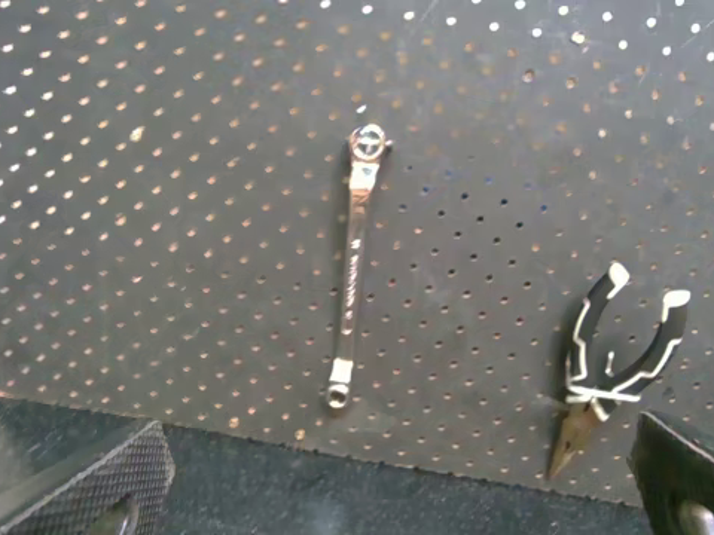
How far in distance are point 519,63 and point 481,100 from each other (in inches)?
1.21

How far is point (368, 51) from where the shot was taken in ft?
0.972

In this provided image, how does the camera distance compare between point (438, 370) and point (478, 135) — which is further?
point (438, 370)

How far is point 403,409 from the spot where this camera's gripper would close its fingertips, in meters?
0.267

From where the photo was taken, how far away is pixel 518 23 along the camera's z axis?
279 millimetres

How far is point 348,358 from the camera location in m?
0.347

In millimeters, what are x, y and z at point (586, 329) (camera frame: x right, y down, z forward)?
(142, 38, 288)

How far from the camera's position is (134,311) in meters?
0.366

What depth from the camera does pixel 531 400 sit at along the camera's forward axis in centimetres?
33.5

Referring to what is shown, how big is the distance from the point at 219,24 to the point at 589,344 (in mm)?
309

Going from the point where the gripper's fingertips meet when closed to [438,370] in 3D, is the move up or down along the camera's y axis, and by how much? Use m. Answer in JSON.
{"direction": "down", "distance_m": 0.038}

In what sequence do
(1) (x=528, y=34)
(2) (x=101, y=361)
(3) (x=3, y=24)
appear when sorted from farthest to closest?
(2) (x=101, y=361) > (3) (x=3, y=24) > (1) (x=528, y=34)

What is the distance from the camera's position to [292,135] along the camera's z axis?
317 mm

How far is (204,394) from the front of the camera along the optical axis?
1.231 ft

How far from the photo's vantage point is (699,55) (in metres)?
0.267

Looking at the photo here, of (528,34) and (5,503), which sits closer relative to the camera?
(5,503)

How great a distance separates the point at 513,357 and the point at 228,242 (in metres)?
0.214

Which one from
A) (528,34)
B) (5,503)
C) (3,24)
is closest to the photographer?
(5,503)

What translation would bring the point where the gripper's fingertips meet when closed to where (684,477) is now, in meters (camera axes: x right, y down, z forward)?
(0.045, -0.002, -0.023)

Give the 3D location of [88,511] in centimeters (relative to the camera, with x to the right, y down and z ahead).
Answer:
(-4.4, 4.0, 8.2)

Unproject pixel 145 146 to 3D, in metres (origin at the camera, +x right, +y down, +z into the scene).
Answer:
(-0.142, -0.082, 0.333)

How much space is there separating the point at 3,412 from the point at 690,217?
512 mm

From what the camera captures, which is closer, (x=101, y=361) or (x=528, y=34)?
(x=528, y=34)

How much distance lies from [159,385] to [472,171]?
0.281 m

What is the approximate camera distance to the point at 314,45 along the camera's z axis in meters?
0.300

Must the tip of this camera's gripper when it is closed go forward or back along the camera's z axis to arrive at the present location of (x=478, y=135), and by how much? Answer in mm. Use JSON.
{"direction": "forward", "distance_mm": 202}

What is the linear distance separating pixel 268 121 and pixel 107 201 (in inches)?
5.11
